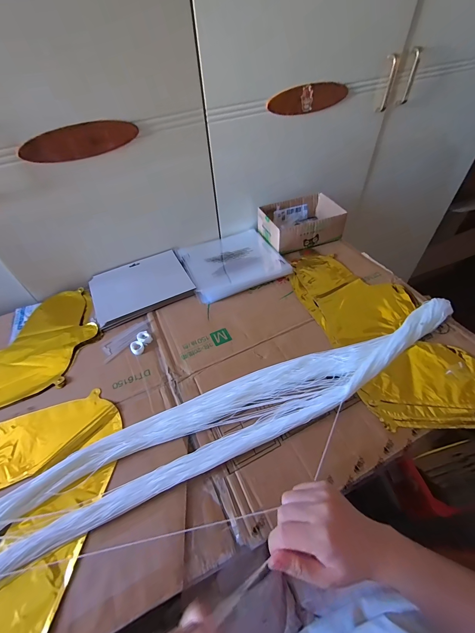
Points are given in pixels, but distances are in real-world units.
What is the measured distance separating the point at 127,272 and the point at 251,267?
0.29 metres

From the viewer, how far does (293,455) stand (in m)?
0.39

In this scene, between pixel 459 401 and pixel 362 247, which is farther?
pixel 362 247

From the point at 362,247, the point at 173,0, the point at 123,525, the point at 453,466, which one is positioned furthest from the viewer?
the point at 362,247

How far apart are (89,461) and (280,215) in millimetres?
669

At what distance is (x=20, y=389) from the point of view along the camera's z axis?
0.47m

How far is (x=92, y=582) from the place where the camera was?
0.31 m

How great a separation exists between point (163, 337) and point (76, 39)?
1.977ft

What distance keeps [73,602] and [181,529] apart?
0.419 feet

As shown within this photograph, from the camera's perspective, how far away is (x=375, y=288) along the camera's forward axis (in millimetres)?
575

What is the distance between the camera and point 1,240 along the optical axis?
52.3 centimetres

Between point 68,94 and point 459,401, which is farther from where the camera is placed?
point 68,94

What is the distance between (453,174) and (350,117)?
634mm

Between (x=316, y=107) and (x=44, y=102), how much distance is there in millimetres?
563

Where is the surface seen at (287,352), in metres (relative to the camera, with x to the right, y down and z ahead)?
(0.089, 0.064, 0.494)

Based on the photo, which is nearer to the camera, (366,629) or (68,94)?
(366,629)

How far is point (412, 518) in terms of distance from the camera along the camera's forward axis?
2.193 feet

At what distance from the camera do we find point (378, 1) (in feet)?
1.82

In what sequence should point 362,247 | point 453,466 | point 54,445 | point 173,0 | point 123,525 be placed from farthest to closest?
1. point 362,247
2. point 453,466
3. point 173,0
4. point 54,445
5. point 123,525

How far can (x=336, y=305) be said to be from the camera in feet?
1.82

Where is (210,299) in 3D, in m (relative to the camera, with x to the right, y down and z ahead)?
(-0.057, -0.037, 0.588)

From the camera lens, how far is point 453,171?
3.385 feet

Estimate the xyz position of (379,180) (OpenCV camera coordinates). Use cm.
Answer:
(59.2, -56.7, 114.9)
